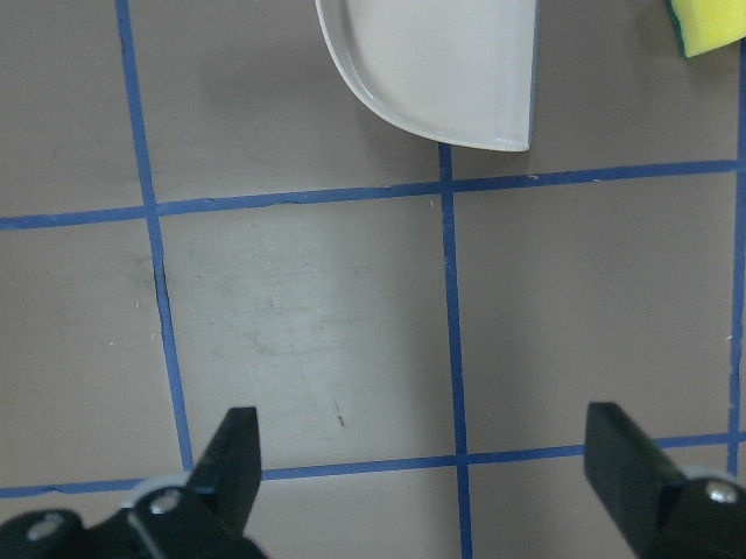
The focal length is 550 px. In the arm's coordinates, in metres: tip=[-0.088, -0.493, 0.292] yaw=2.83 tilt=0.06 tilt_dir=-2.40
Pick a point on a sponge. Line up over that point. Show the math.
Sponge: at (708, 23)
Where the gripper would land: (395, 269)
Offset right in the image ≈ 0.230 m
Offset up in the image ≈ 0.182 m
Image right, in the arm's axes = (cos(yaw), sin(yaw)) = (cos(2.83), sin(2.83)) = (-0.952, 0.307)
Image up, in the arm's axes = (-sin(yaw), cos(yaw)) = (-0.307, -0.952)
Move = offset right × image right + offset up × image up = 0.230 × (-0.952, 0.307) + 0.182 × (-0.307, -0.952) = (-0.275, -0.103) m
New position = tip + move = (-0.088, -0.493) + (-0.275, -0.103) = (-0.363, -0.596) m
Distance to move = √((-0.275)² + (-0.103)²) = 0.294 m
Lined up already (within 0.02 m)? 0.294 ≥ 0.02, so no
